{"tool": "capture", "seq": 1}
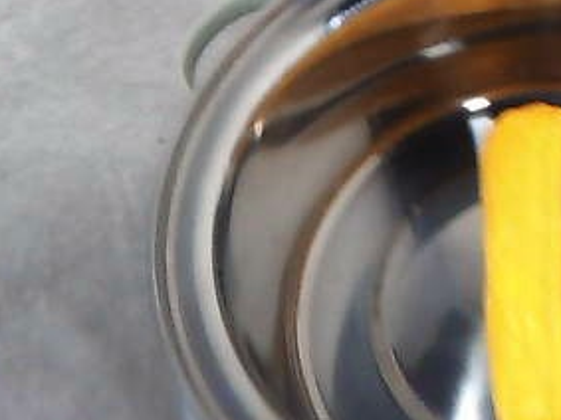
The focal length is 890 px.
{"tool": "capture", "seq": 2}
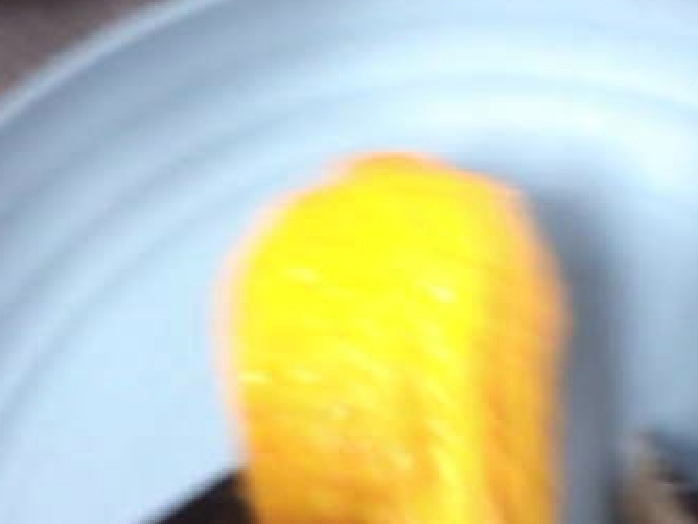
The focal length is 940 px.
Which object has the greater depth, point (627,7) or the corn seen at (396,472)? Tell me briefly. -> I think point (627,7).
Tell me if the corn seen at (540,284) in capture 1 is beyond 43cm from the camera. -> no
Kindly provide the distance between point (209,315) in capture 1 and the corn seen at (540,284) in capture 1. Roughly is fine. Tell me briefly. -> They're about 11cm apart.
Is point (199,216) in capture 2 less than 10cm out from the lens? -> no
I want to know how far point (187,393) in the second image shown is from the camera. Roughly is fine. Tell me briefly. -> 15cm or so.
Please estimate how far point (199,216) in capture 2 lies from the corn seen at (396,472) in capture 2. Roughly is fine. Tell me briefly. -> Somewhere around 6cm.
